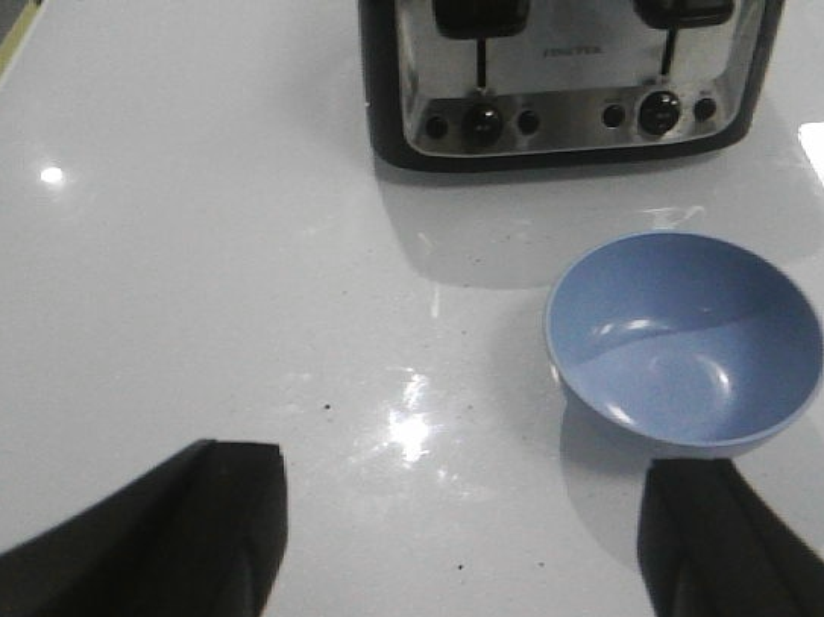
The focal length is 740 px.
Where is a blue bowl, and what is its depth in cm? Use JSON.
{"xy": [677, 332], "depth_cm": 42.2}
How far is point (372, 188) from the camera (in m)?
0.522
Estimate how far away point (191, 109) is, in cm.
58.7
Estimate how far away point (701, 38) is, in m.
0.452
